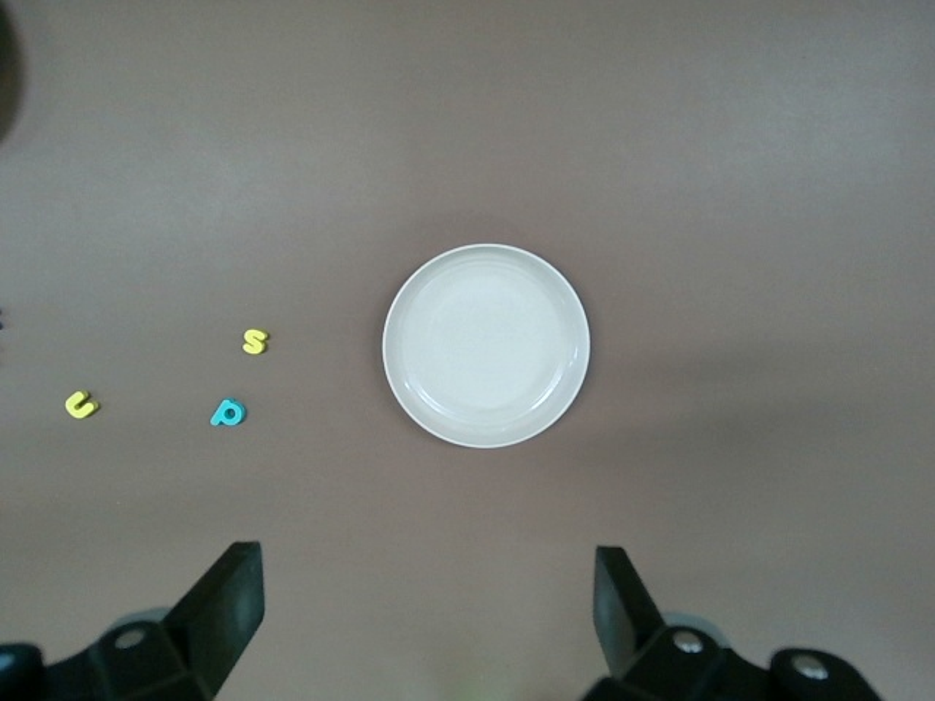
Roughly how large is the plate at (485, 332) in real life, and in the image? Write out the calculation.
True size ≈ 19.8 cm
Edges: (383, 346), (589, 346)
Size in the image = 589 - 383 = 206 px
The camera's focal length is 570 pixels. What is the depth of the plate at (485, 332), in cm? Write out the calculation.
Depth = focal length · true size / size in the image = 570 · 19.8 / 206 = 54.8 cm
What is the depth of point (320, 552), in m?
0.600
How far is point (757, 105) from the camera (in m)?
0.530
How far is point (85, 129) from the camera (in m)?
0.524
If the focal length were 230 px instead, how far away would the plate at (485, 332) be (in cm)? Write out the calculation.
Depth = focal length · true size / size in the image = 230 · 19.8 / 206 = 22.1 cm
